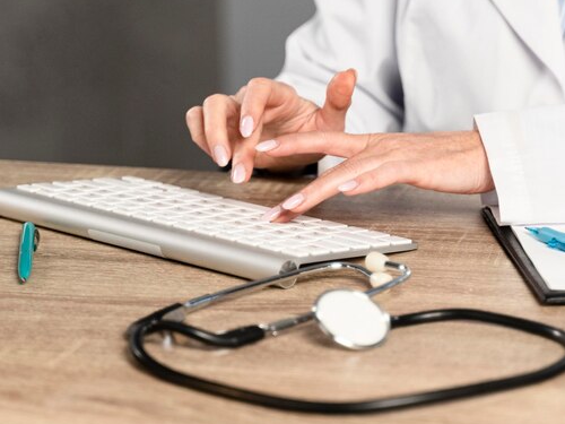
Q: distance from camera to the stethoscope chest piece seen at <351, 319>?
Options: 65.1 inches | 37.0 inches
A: 37.0 inches
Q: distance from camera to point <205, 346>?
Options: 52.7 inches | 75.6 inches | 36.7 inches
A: 36.7 inches
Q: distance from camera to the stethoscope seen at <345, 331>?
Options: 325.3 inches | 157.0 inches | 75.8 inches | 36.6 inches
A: 36.6 inches
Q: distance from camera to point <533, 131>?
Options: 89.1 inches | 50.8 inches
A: 50.8 inches
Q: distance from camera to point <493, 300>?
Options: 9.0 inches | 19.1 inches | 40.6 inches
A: 40.6 inches
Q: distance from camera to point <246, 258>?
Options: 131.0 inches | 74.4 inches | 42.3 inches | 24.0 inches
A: 42.3 inches
